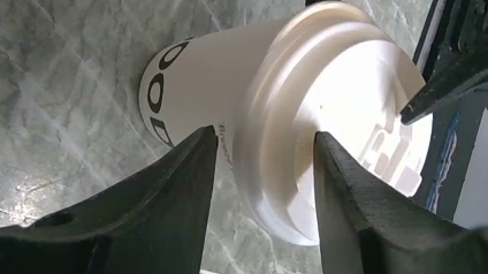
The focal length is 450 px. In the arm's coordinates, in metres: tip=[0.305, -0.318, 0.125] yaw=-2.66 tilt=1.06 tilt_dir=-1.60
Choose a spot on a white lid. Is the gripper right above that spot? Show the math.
White lid: pixel (333, 75)
Spot straight below the gripper: (263, 140)
Offset right in the image ≈ 0.017 m
Offset up in the image ≈ 0.022 m
Image right, in the arm's axes = (cos(yaw), sin(yaw)) = (cos(-2.66), sin(-2.66)) = (-0.886, -0.463)
Image up, in the arm's axes = (-sin(yaw), cos(yaw)) = (0.463, -0.886)
Move = offset right × image right + offset up × image up = 0.017 × (-0.886, -0.463) + 0.022 × (0.463, -0.886) = (-0.005, -0.027) m
Goal = tip + move = (0.305, -0.318) + (-0.005, -0.027) = (0.300, -0.345) m
Length of the move = √((-0.005)² + (-0.027)²) = 0.027 m
Lined up (within 0.02 m)? 0.027 ≥ 0.02, so no
